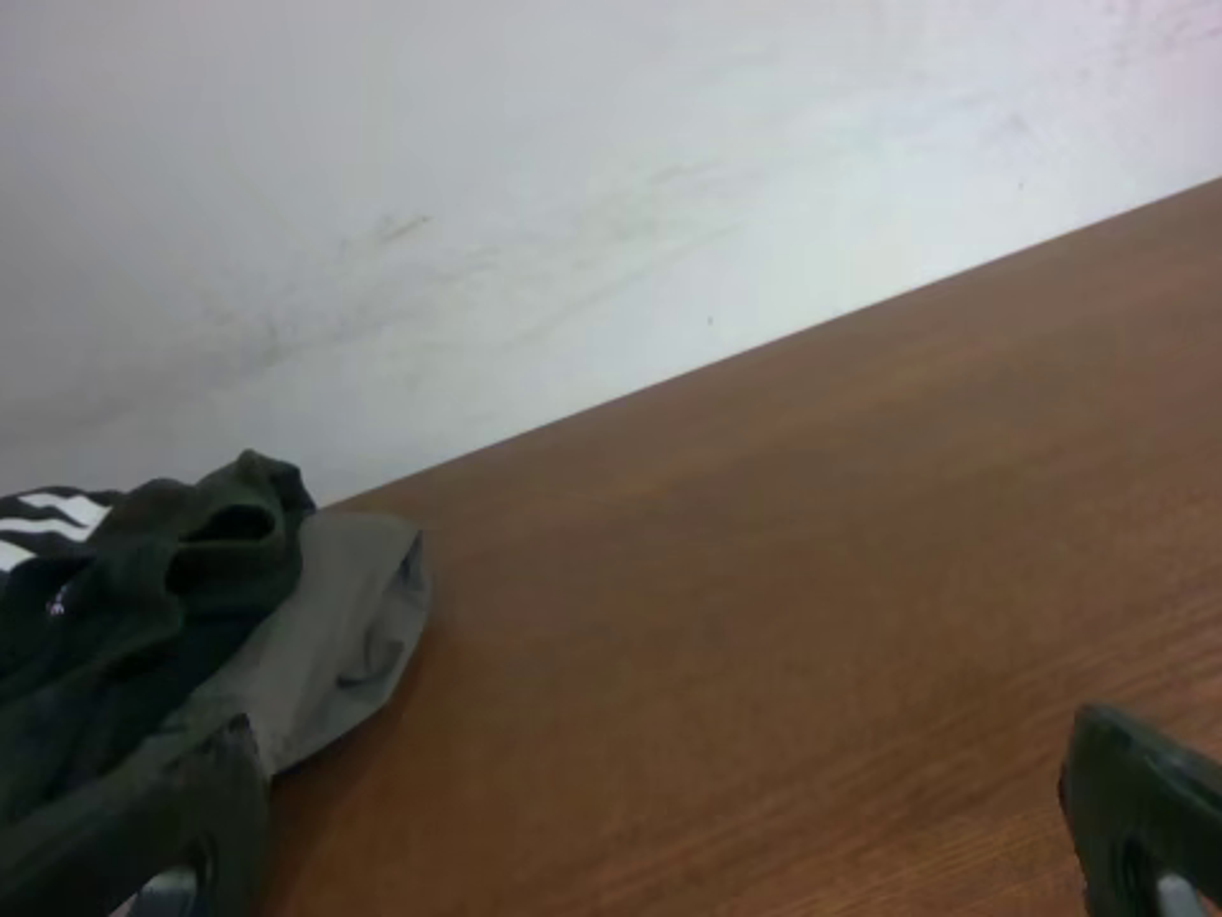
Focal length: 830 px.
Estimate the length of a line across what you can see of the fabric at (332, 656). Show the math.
Physical size: about 6.7 cm
Endpoints: (272, 615), (387, 694)
Size in the image = sqrt((387 - 272)^2 + (694 - 615)^2) = 140 px
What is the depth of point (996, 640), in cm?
32.5
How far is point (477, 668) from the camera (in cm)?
40.3
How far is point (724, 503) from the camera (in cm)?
46.7
